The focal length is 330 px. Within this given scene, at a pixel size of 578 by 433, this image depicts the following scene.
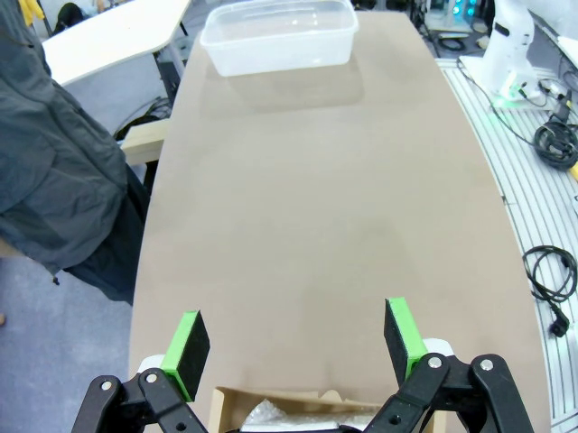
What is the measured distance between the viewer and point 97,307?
1.46 m

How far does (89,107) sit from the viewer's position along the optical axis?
88.50 inches

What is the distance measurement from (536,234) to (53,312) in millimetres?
2115

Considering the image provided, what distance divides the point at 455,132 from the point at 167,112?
1913 millimetres

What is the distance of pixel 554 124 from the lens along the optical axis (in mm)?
664

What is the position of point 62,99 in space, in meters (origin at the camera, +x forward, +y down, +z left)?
(0.509, -0.243, 0.455)

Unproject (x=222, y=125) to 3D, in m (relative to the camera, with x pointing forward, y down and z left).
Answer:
(0.602, -0.184, 0.132)

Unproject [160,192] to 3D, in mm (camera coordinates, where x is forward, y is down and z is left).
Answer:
(544, -51, 230)

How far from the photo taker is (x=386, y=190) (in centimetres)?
49.8

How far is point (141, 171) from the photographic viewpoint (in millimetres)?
1662

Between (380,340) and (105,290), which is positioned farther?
(105,290)

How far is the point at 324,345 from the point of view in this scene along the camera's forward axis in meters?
0.40

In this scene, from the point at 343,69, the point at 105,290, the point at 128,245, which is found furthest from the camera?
the point at 105,290

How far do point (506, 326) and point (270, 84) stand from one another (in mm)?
619

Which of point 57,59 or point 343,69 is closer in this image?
point 343,69

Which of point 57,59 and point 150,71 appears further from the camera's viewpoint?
point 150,71

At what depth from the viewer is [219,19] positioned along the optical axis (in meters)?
0.68

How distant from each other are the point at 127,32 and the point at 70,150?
67.6cm

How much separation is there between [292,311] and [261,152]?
0.28 metres

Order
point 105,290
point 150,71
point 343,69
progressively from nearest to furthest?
point 343,69 < point 105,290 < point 150,71

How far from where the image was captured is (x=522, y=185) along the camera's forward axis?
62.6cm

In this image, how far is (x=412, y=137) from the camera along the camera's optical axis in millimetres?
545

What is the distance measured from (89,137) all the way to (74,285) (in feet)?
4.38
